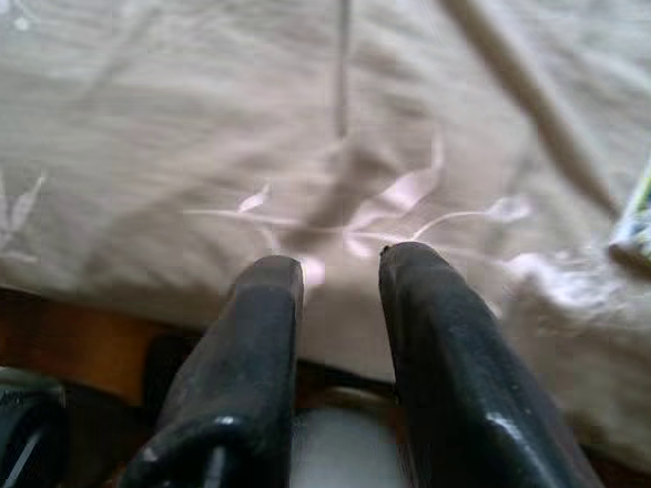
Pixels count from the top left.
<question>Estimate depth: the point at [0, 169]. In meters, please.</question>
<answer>approx. 0.28 m</answer>
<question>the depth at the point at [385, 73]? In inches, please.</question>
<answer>approx. 10 in</answer>
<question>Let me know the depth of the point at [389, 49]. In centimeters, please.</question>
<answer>approx. 27 cm</answer>
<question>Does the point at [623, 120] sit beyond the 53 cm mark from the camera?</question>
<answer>nope</answer>
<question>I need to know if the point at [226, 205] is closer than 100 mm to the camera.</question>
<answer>nope</answer>
